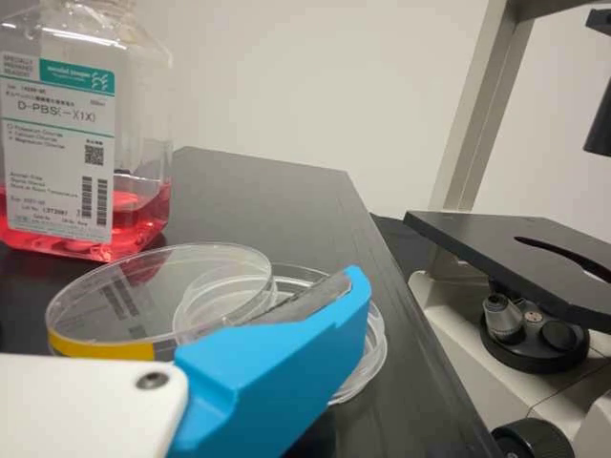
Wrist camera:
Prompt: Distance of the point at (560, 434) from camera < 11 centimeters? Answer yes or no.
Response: no

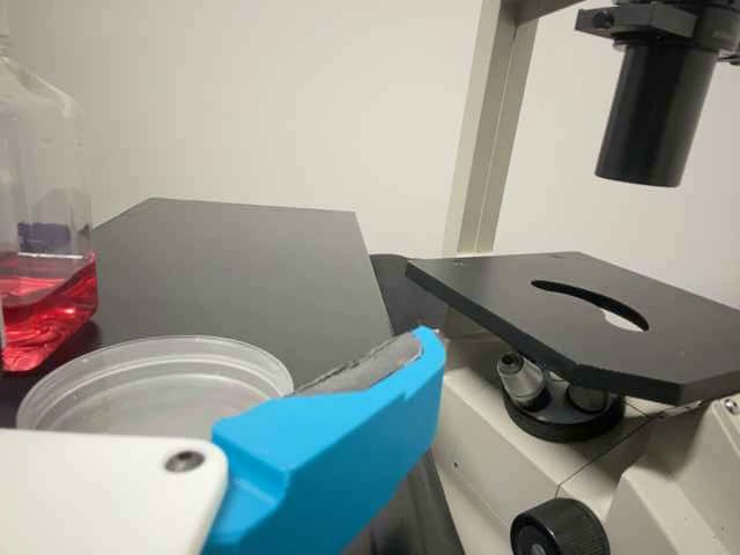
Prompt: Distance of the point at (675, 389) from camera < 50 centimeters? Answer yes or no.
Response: yes

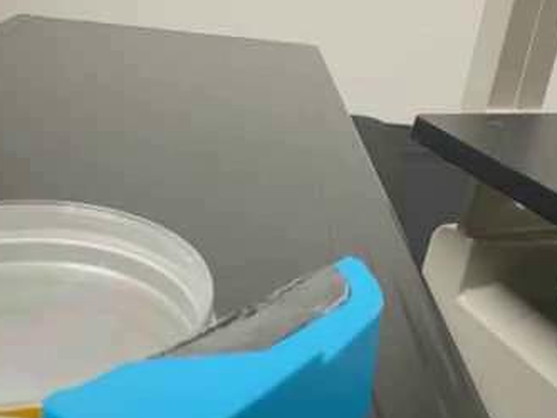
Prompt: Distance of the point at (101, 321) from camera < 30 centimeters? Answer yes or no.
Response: yes

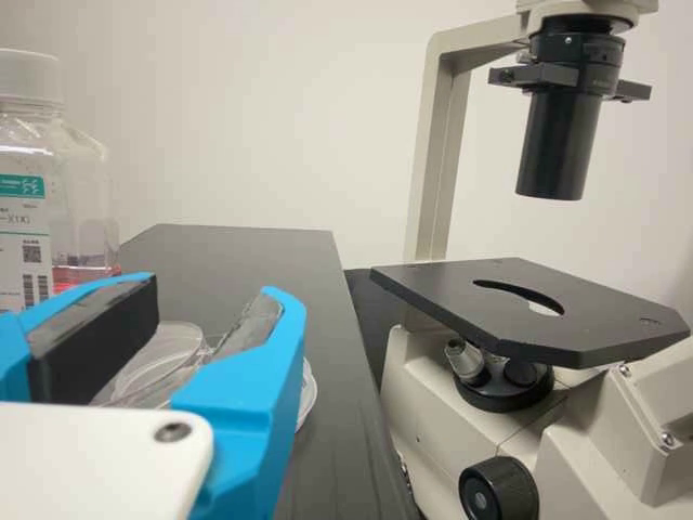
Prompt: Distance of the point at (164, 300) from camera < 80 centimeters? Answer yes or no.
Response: yes

